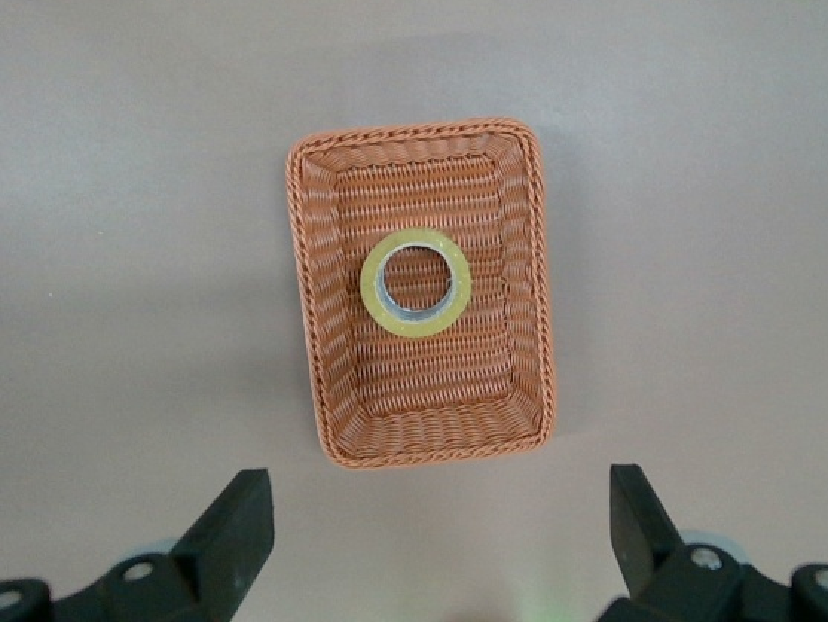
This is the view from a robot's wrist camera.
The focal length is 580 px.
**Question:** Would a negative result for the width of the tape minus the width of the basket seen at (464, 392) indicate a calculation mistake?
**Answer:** no

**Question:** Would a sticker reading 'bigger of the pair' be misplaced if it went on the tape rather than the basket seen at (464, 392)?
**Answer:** yes

